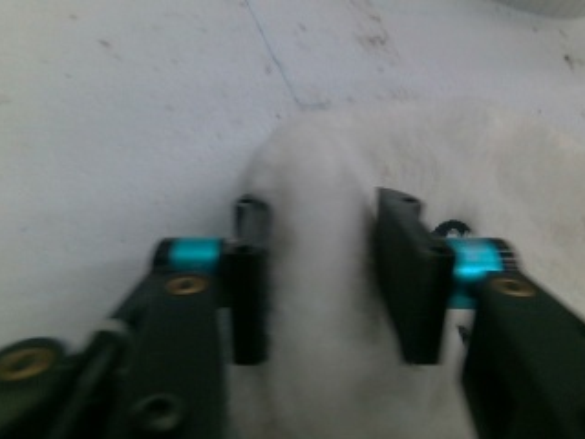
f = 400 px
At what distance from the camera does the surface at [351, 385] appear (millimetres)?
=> about 89 millimetres
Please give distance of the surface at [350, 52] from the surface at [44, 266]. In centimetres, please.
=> about 14.0 centimetres
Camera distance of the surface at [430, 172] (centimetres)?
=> about 13.5 centimetres
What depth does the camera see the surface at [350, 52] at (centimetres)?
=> about 16.9 centimetres
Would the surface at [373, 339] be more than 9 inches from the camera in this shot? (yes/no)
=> no
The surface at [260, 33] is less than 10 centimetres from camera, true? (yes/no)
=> no
